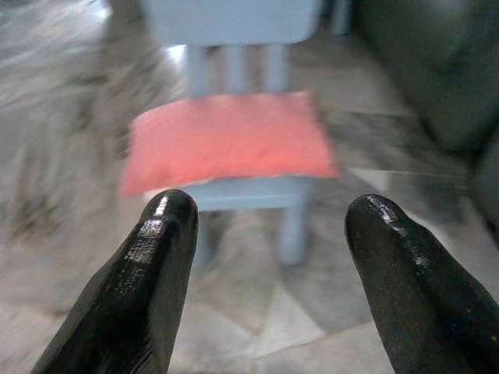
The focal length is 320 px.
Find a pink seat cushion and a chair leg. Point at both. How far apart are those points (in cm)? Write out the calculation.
Pink seat cushion: at (191, 140), depth ≈ 61.8 cm
Chair leg: at (205, 249), depth ≈ 79.8 cm
Difference in the image plane ≈ 24.7 cm
Depth difference = 79.8 - 61.8 = 18.0 cm
Distance = sqrt(difference in the image plane^2 + depth difference^2) = sqrt(24.7^2 + 18.0^2) = 30.6 cm
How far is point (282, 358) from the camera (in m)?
0.69
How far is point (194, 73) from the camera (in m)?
0.69
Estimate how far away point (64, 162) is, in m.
1.05
